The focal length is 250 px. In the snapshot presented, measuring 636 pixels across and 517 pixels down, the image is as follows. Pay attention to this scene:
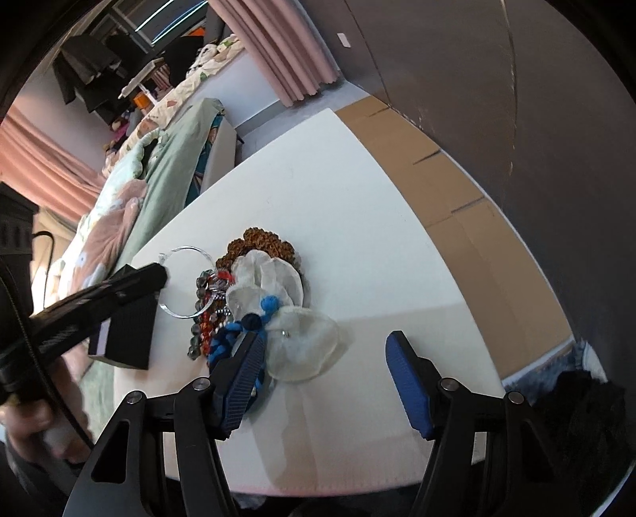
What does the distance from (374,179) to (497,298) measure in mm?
488

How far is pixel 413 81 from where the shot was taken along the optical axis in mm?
581

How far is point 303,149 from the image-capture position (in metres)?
0.242

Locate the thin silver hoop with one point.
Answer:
(187, 280)

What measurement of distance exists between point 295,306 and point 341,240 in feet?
0.189

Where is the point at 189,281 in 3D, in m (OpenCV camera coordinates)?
(-0.145, 0.009, 0.240)

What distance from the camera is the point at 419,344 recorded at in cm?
11.3

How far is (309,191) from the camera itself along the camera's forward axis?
205 mm

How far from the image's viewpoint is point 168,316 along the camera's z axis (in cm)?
23.5

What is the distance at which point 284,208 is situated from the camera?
212mm

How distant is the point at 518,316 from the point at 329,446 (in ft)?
1.789

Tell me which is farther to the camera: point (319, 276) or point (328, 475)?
point (319, 276)

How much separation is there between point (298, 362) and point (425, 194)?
27.12 inches

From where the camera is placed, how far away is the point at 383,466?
0.298 feet

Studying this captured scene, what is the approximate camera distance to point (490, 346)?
0.430 metres

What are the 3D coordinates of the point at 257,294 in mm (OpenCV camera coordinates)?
(-38, 12, 143)

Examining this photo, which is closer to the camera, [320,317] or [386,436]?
[386,436]

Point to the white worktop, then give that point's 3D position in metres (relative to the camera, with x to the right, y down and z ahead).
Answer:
[358,239], at (0.024, -0.023, 0.160)

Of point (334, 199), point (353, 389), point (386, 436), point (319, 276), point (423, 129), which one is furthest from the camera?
point (423, 129)
